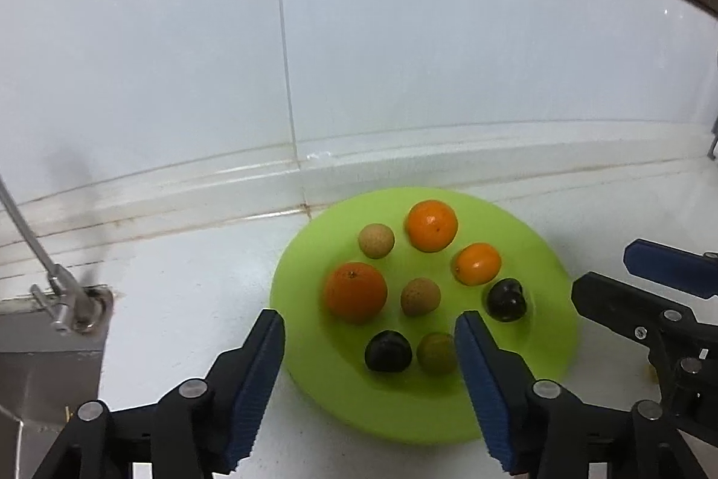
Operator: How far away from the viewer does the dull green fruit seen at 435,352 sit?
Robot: 209 millimeters.
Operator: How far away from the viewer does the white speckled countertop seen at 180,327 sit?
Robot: 245 millimeters.
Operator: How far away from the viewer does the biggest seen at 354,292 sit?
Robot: 234 millimeters.
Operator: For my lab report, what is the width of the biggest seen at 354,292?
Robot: 42 millimeters.
